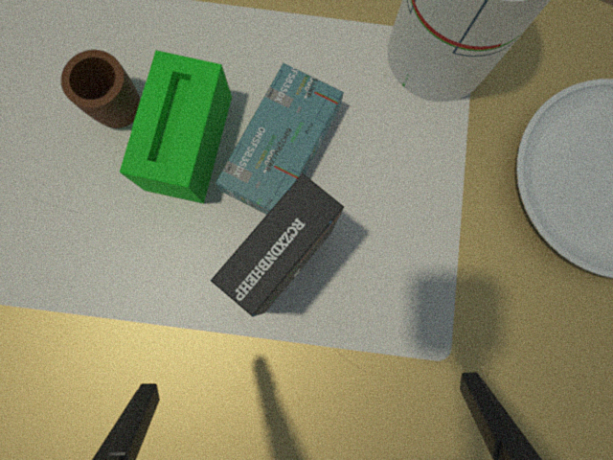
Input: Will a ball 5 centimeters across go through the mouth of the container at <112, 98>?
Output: No.
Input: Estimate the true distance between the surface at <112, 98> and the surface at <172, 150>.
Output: 5 centimeters.
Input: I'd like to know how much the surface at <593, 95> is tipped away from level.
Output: 35 deg.
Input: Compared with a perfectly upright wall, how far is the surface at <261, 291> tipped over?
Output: 90 deg.
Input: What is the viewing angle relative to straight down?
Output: 9 deg.
